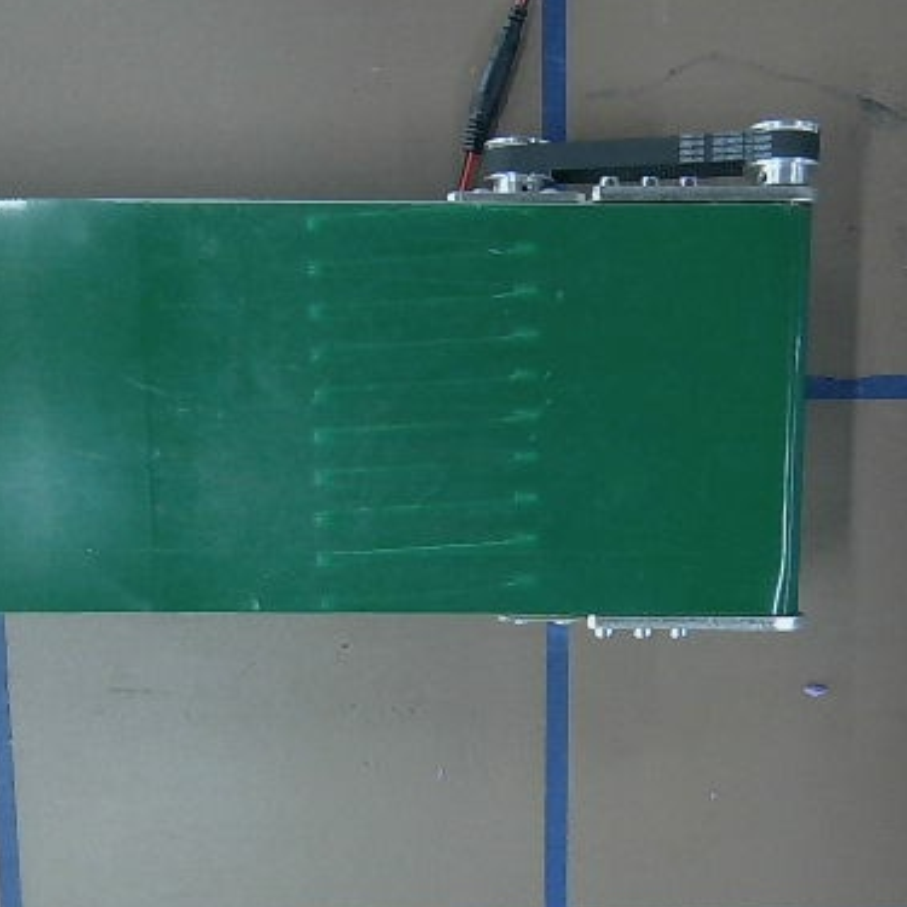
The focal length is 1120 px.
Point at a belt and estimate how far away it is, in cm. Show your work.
Position in the image: (284, 400)
Edges: (281, 204), (281, 610)
Apparent size = 610 - 204 = 406 px
Physical size: about 14.6 cm
Depth = focal length * physical size / apparent size = 1120 * 14.6 / 406 = 40.3 cm
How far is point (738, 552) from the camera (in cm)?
41.3
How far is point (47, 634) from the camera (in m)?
0.48
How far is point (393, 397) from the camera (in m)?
0.41
